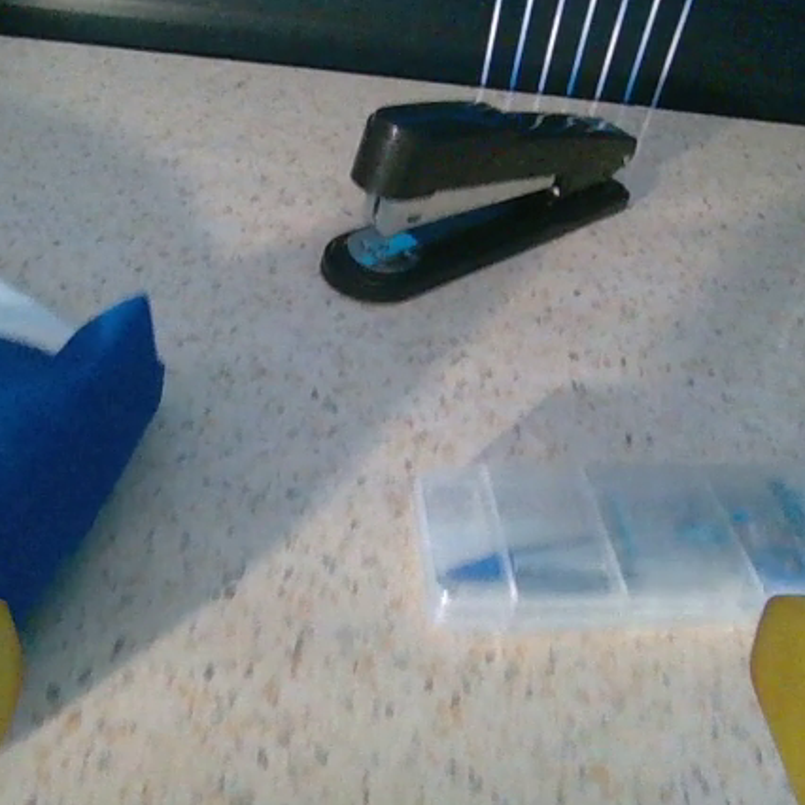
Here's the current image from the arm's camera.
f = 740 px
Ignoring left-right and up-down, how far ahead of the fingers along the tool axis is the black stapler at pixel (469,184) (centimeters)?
20.1
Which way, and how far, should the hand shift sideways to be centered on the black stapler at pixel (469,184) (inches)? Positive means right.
+1.3
